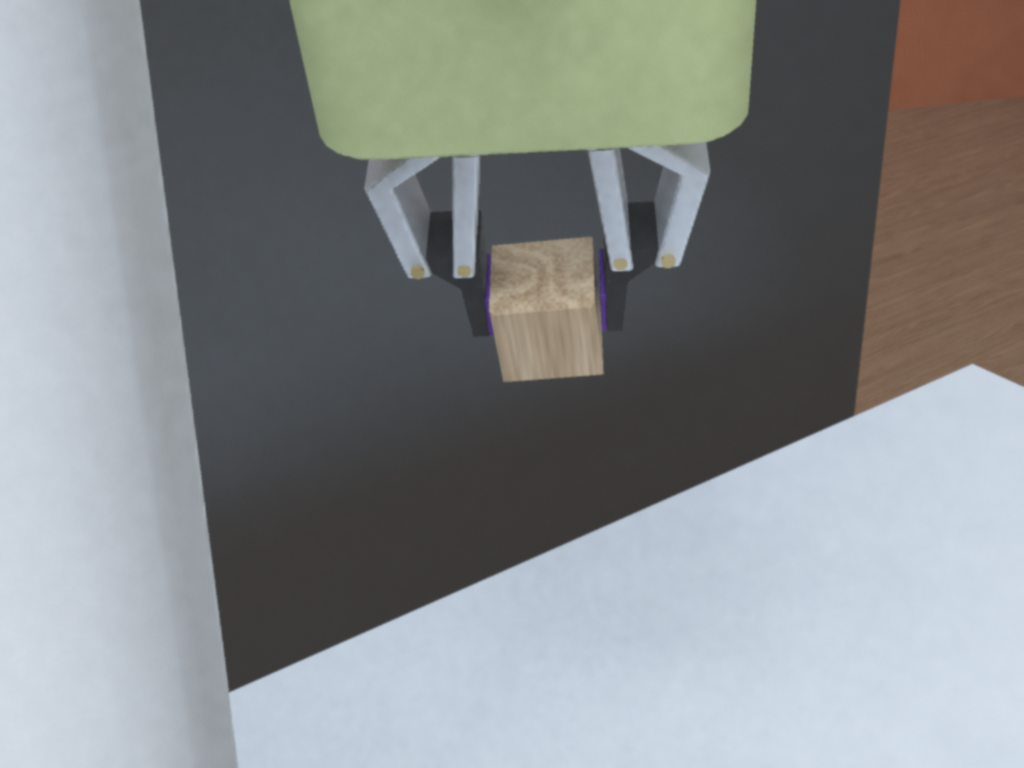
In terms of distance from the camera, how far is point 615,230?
0.39 metres

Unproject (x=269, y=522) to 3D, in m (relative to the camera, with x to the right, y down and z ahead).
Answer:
(-0.143, 0.081, 0.747)

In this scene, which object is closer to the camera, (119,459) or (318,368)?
(119,459)

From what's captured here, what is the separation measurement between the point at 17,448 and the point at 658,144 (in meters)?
0.25

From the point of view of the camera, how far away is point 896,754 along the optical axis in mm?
585

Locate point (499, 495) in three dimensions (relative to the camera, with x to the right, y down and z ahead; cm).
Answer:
(-0.8, 7.4, 84.6)

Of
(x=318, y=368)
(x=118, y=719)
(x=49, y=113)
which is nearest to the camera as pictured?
(x=49, y=113)

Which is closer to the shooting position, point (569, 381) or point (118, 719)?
point (118, 719)

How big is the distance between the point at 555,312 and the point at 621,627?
0.30 m

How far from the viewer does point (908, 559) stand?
28.03 inches

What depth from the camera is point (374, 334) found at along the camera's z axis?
737 mm

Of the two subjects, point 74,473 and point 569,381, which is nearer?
point 74,473

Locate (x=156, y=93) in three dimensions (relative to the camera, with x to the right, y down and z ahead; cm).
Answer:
(-17.1, -13.9, 61.0)

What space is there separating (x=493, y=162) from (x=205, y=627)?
1.967 feet

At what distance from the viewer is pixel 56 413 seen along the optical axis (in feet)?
0.43

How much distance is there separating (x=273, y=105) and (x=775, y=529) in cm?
36.9

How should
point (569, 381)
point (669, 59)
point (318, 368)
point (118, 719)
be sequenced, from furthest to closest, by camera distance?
1. point (569, 381)
2. point (318, 368)
3. point (669, 59)
4. point (118, 719)

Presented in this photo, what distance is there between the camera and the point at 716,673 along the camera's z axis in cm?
63.6

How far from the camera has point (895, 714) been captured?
607 millimetres

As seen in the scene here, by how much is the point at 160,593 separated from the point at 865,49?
2.704 ft

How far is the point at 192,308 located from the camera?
2.181 ft

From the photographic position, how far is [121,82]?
0.13 meters
